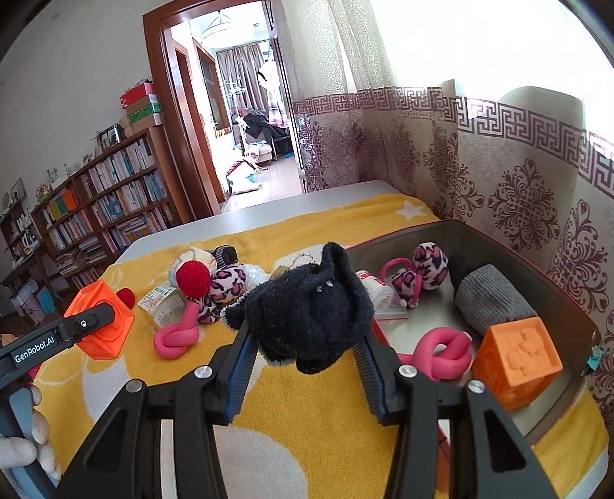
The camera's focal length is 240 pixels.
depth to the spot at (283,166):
400.6 cm
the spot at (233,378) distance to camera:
7.2 cm
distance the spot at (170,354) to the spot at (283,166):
409.5 cm
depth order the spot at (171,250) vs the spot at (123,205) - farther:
the spot at (123,205)
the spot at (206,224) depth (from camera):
60.0 cm
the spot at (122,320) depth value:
16.8 cm
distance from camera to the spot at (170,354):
22.4 cm
